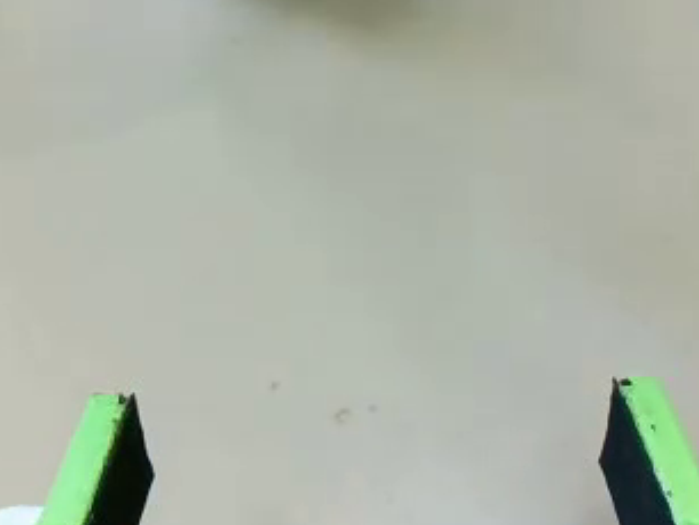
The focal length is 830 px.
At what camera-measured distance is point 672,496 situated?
0.105 m

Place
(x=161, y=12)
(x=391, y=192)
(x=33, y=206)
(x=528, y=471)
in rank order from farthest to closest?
(x=161, y=12), (x=33, y=206), (x=391, y=192), (x=528, y=471)

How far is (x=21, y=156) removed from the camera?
1.184 feet

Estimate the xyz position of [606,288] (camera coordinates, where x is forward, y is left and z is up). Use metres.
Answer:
(0.261, -0.083, -0.009)

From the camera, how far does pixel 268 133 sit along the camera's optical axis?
0.331 m

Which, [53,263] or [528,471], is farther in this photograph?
[53,263]

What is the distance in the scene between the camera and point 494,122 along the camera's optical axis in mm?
308

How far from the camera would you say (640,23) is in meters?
0.317

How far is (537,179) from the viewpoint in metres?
0.290

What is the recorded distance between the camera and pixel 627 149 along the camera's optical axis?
287mm

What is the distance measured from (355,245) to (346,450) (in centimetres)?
7.6

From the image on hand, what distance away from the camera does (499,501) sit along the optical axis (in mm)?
234

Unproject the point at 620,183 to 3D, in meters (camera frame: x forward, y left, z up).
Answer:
(0.280, -0.095, 0.027)

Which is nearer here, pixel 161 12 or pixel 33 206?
pixel 33 206

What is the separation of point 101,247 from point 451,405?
15.4 cm

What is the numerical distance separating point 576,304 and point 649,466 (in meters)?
0.151

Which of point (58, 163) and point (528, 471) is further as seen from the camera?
point (58, 163)

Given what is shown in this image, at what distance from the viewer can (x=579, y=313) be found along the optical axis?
0.850 ft

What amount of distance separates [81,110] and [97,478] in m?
0.287

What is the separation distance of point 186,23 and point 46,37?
0.086 metres

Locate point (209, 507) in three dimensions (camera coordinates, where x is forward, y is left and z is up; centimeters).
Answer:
(25.3, 4.4, -7.8)

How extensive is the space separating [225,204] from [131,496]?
0.197 m

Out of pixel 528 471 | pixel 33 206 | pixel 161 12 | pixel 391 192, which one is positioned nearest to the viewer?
pixel 528 471
